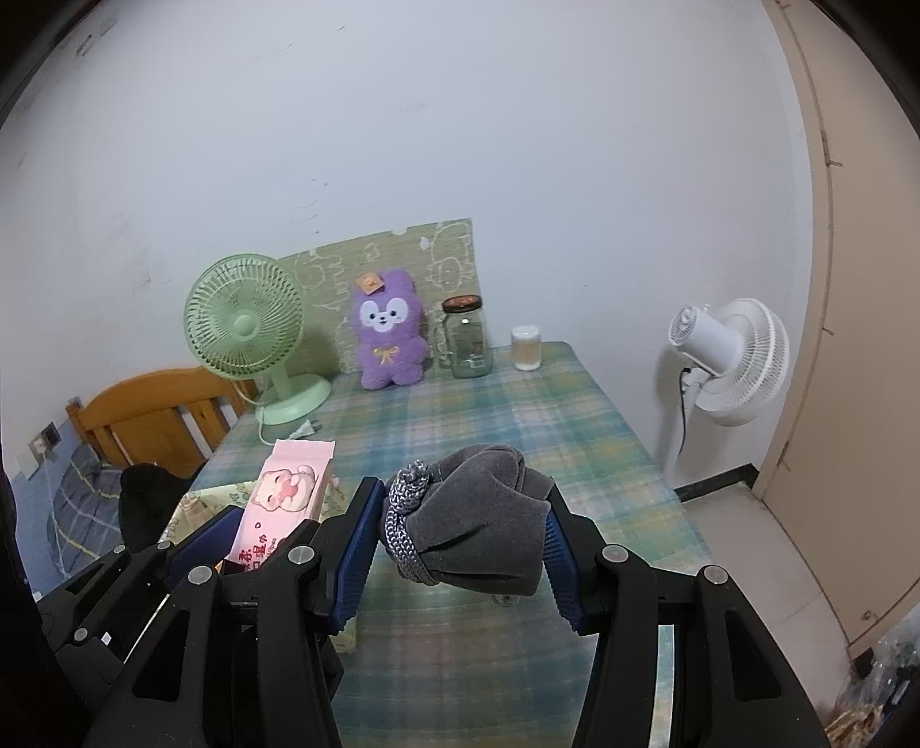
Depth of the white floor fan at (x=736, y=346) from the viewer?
about 55.5 cm
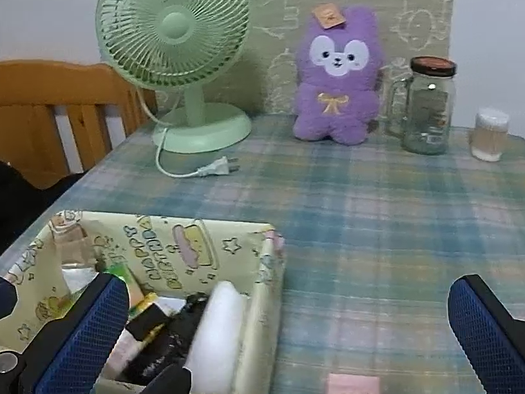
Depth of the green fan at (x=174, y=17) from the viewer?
about 46.8 cm
